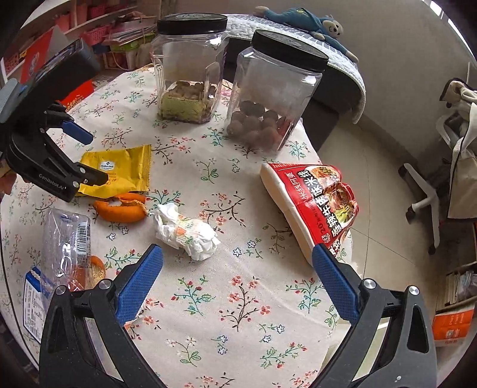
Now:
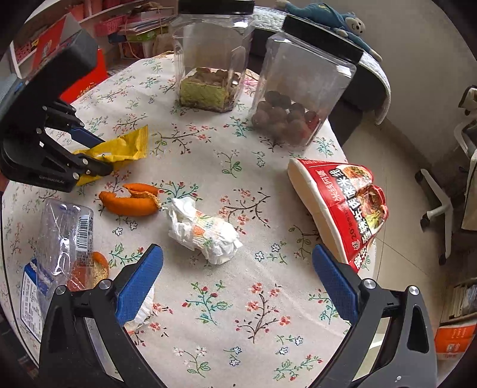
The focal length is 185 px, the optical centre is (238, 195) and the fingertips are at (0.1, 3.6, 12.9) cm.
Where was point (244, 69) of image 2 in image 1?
[221, 80]
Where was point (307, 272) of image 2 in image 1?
[283, 265]
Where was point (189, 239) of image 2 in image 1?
[173, 239]
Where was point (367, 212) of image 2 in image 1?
[335, 208]
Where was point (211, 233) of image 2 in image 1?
[191, 233]
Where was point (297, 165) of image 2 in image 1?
[268, 169]
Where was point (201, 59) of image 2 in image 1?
[179, 74]
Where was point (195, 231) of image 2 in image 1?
[178, 231]
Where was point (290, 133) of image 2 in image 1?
[263, 140]
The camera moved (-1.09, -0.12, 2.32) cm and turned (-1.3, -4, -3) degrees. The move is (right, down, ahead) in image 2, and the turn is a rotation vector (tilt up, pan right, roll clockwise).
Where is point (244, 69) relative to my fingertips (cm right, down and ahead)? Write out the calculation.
Match in image 1: (221, 80)
Lens distortion: too large to triangulate
Depth ≈ 21.7 cm
Right of the camera ≈ 0.9 cm
Down from the camera ≈ -17.7 cm
From the fingertips = (right, down, depth) - fingertips = (0.9, -17.7, 21.7) - (0.1, 3.6, 12.9) = (0.8, -21.3, 8.8) cm
Is that point where the fingertips would close? no
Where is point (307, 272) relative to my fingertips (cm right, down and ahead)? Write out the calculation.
Match in image 1: (283, 265)
Lens distortion: too large to triangulate
Depth ≈ 16.4 cm
Right of the camera ≈ 6.9 cm
Down from the camera ≈ 7.7 cm
From the fingertips = (right, down, depth) - fingertips = (6.9, 7.7, 16.4) - (0.1, 3.6, 12.9) = (6.8, 4.1, 3.5) cm
Is that point where the fingertips would close? no
